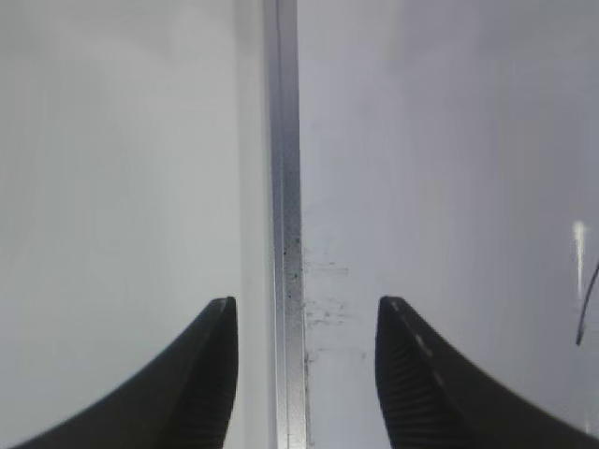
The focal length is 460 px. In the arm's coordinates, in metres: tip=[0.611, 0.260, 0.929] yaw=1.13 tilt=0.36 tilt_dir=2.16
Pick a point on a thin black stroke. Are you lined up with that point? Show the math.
Thin black stroke: at (591, 284)
Spot straight below the gripper: (256, 250)
Gap right in the image ~ 0.215 m
Gap up in the image ~ -0.026 m
Image right, in the arm's axes = (cos(yaw), sin(yaw)) = (cos(1.13), sin(1.13)) = (0.427, 0.904)
Image up, in the arm's axes = (-sin(yaw), cos(yaw)) = (-0.904, 0.427)
Move = gap right * image right + gap up * image up = 0.215 * (0.427, 0.904) + (-0.026) * (-0.904, 0.427) = (0.115, 0.183) m
New position = tip + move = (0.611, 0.260) + (0.115, 0.183) = (0.726, 0.443) m
Distance to move = sqrt(0.115**2 + 0.183**2) = 0.216 m
Lined up (within 0.02 m)? 0.216 >= 0.02, so no
